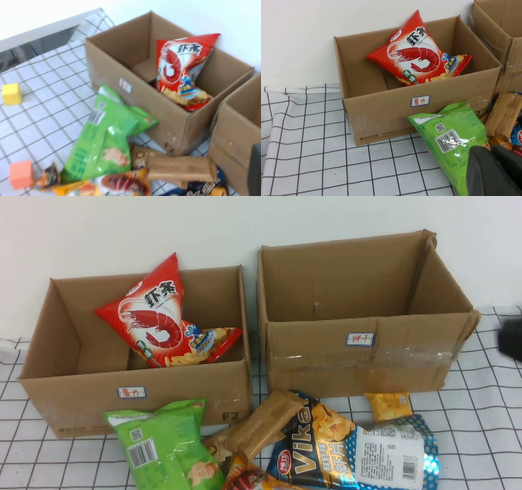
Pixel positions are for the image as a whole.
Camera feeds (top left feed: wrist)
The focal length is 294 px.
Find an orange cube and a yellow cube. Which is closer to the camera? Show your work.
Orange cube: pixel (21, 174), depth ~ 51.8 cm
Yellow cube: pixel (10, 94), depth ~ 66.0 cm
Depths: 51.8 < 66.0
Answer: orange cube
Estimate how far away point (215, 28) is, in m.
0.653
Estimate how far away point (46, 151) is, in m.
0.594
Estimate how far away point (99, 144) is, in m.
0.515
